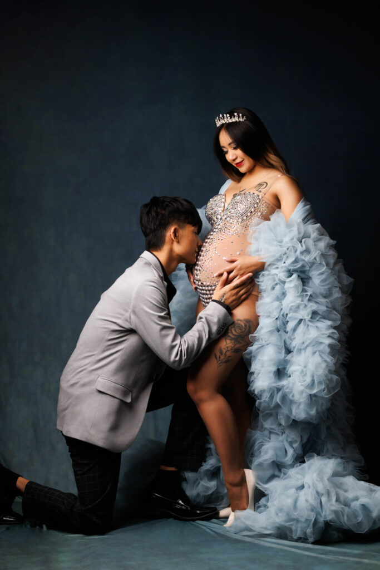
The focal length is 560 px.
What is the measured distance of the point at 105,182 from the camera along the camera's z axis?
299 cm

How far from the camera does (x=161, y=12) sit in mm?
3020

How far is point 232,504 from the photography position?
6.59 feet

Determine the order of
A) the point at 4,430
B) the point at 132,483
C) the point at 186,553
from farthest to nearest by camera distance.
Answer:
1. the point at 4,430
2. the point at 132,483
3. the point at 186,553

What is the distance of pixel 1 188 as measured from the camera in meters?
2.94

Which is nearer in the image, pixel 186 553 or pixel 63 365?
pixel 186 553

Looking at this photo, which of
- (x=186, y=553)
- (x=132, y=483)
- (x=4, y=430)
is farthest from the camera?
(x=4, y=430)

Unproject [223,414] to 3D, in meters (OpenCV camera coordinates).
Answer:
(0.12, 0.46, 2.00)

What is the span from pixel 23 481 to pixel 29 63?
2137 millimetres

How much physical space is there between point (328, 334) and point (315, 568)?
70 cm

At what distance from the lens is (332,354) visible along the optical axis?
1.86 m

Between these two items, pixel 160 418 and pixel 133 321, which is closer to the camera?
pixel 133 321

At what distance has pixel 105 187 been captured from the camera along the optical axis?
118 inches

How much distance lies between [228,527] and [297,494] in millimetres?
323

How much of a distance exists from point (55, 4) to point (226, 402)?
91.7 inches

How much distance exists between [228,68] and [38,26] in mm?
1038

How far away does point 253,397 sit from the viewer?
216cm

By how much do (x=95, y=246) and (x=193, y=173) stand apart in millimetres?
650

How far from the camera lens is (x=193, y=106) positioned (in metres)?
3.01

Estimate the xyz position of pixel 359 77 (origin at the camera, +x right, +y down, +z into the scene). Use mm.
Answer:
(842, -1031, 2787)

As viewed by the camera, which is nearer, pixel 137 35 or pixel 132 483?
pixel 132 483

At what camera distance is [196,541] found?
6.17ft

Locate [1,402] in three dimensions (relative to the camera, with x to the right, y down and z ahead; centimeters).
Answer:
(-96, 60, 284)
